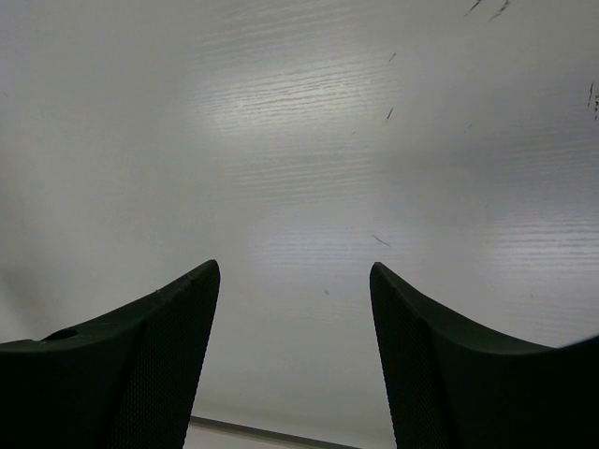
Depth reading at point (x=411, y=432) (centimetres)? 8.9
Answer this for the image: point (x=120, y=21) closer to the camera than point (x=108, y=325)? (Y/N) N
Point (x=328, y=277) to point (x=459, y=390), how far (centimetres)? 26.1
